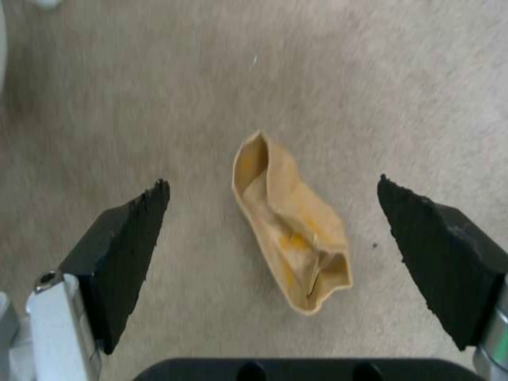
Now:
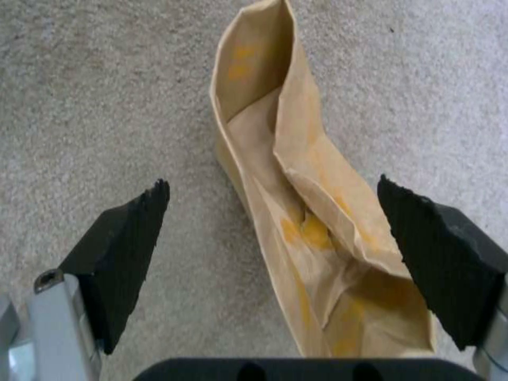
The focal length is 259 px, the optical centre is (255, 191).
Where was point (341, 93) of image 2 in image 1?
[310, 155]
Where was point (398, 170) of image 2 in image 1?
[353, 193]
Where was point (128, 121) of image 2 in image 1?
[193, 202]
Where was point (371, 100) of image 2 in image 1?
[331, 154]
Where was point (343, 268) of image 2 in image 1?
[317, 258]
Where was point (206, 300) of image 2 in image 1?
[243, 289]
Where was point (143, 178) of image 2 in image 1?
[204, 230]
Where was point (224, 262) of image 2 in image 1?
[250, 267]
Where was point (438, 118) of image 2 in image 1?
[380, 152]
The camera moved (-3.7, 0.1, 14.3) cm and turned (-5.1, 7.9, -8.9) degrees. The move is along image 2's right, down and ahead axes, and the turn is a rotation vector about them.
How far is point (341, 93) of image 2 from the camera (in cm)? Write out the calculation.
Same point in image 1: (310, 155)
Lens distortion: small, but non-square pixels can throw off triangulation
Depth ≈ 21.3 cm
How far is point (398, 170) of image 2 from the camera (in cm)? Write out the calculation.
Same point in image 1: (353, 193)
Lens distortion: small
Without the rotation = (353, 193) rotated by (5.1, -7.9, 8.9) degrees = (314, 182)
Shift in x = 314 − 398 = -84 px
Pixels from centre = 314 − 255 = 59 px
Depth = (focal length × move right − pixels from centre × move ahead) / shift = (259 × (-3.7) − 59 × 14.3) / (-84) = (-958.3 − 843.7) / (-84) = -1802 / (-84) = 21.5 cm
